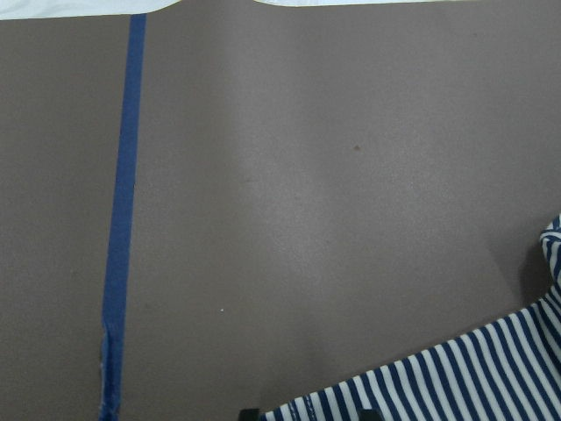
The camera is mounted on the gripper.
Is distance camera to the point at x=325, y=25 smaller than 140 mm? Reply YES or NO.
NO
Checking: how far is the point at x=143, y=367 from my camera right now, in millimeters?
about 167 mm
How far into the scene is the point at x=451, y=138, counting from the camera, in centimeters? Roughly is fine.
about 23 cm
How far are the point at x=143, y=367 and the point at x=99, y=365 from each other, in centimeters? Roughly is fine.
about 2 cm
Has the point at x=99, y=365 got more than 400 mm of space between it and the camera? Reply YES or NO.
NO
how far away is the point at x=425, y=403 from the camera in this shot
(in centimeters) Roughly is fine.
about 16 cm
